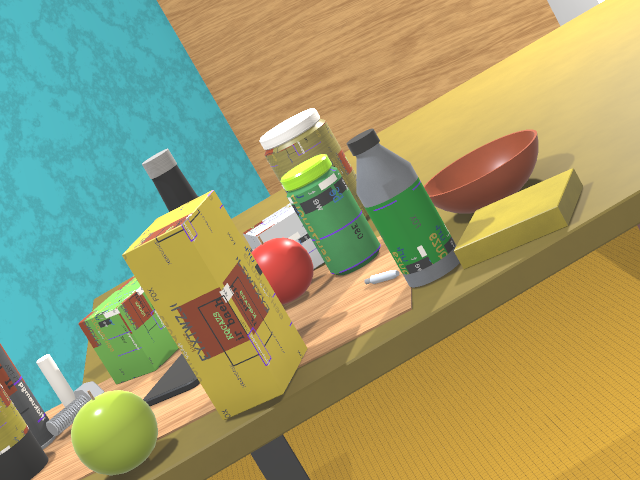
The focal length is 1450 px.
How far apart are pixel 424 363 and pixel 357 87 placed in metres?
1.392

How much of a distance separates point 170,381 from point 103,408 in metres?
0.212

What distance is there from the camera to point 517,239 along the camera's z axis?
4.449 feet

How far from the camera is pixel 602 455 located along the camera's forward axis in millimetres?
3040

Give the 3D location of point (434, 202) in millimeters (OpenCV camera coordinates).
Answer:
(121, -40, 1536)

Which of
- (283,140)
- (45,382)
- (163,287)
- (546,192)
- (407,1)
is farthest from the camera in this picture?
(407,1)

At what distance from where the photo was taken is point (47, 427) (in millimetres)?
1598

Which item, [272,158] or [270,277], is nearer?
[270,277]

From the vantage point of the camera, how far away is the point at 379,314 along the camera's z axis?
4.561 feet

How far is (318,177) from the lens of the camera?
1567 mm

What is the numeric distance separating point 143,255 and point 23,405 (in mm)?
373

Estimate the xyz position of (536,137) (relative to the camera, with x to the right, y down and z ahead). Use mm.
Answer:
(228, -108, 1528)

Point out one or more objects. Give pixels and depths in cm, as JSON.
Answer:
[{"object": "jar", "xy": [330, 215], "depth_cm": 157.1}, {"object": "bolt", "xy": [72, 408], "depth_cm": 160.6}]

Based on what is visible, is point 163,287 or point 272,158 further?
point 272,158

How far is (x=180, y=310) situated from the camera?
1.313 m

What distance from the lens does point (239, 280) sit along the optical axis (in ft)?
4.392

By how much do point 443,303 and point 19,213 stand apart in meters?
3.565

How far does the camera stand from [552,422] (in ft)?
10.906
